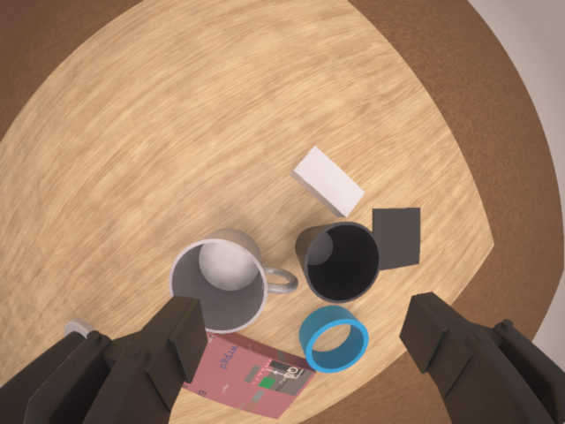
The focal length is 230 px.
quick q: the book at pixel [249, 374] under 190 mm from the cam?
=> nope
How far away does the block at pixel [327, 183] sit from the point where this was shot? Reply in plain English.
=> Looks like 274 mm.
Say whether the cup at pixel [339, 260] is located less than 190 mm from the camera that shot this.
=> nope
Depth reading at the mug at pixel [227, 279]? Reply in plain English.
=> 287 mm from the camera.
What's the straight distance from pixel [451, 272] over to the mug at pixel [227, 279]? Reply in plain English.
=> Somewhere around 404 mm.
